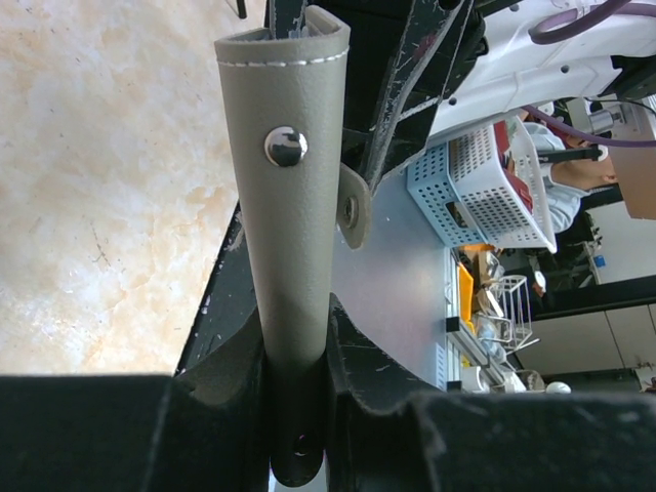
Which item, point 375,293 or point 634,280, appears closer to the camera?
point 375,293

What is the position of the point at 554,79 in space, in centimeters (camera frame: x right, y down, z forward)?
(20.1, -14.9, 40.5)

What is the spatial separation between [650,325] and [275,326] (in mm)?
4902

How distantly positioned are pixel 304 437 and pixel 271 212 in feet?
0.198

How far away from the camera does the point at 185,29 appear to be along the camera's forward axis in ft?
1.426

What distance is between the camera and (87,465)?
2.9cm

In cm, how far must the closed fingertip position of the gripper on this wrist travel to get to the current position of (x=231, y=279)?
26.3

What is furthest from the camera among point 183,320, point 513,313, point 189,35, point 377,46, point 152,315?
point 513,313

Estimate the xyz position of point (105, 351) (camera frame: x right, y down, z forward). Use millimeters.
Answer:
(-148, 70, 284)

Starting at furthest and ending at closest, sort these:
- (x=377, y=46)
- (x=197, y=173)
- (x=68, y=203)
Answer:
(x=197, y=173) > (x=68, y=203) > (x=377, y=46)

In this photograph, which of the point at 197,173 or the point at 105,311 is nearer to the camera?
the point at 105,311

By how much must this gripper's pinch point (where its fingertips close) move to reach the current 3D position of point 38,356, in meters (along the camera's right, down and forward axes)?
(-0.162, 0.046, 0.101)

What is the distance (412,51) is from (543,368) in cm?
499.5

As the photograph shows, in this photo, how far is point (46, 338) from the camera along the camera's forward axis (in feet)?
0.838

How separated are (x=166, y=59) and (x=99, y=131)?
0.119 m

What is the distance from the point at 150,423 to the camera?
0.037 m

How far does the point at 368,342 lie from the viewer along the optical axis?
0.333 feet

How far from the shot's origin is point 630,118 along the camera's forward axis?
34.57 inches

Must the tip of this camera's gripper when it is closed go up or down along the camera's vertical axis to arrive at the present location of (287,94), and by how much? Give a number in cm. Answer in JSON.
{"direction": "up", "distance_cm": 4.3}

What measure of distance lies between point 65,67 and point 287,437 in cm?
32.6

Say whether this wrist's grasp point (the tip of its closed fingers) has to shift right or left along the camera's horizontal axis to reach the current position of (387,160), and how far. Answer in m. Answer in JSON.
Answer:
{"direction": "right", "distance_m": 0.034}

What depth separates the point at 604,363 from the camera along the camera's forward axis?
4.269 m

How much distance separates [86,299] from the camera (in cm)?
28.3

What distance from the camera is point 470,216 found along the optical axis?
851mm

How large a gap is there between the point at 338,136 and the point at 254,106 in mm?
17

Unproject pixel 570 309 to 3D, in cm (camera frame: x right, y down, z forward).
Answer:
(230.5, 60.2, 435.2)

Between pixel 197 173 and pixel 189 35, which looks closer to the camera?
pixel 197 173
